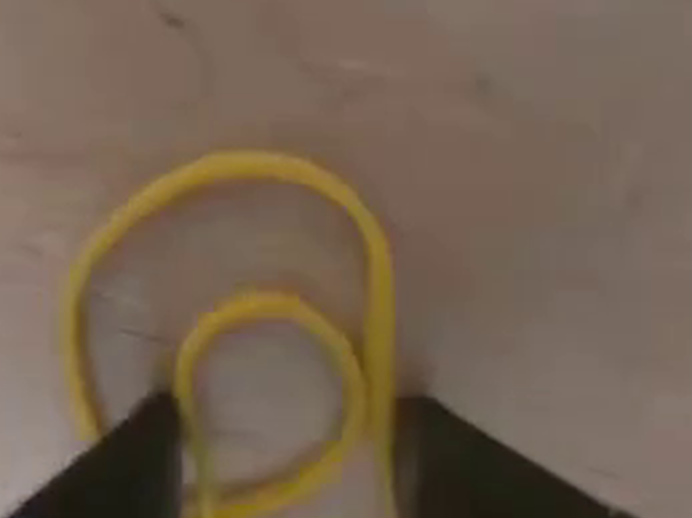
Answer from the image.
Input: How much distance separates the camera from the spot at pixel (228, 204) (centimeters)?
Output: About 9.0 cm from the camera.
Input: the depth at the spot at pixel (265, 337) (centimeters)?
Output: It's roughly 9.9 cm from the lens.
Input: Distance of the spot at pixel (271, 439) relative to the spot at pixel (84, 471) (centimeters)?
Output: Estimated: 3.5 cm.
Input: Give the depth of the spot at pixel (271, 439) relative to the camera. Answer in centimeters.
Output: Roughly 10.6 cm from the viewpoint.
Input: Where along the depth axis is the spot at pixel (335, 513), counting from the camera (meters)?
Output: That's 0.113 m.
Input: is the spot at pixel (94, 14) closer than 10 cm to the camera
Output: Yes
